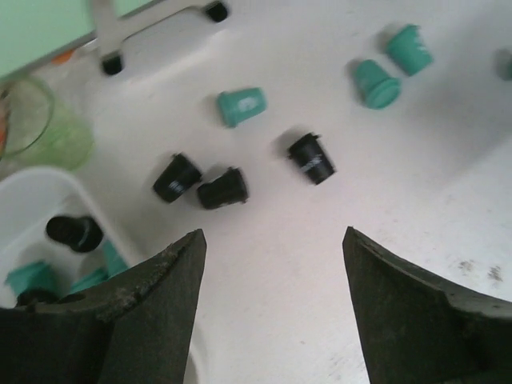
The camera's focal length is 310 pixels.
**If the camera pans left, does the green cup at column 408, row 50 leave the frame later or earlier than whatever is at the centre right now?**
earlier

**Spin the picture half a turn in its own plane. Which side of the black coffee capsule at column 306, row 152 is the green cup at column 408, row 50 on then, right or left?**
left

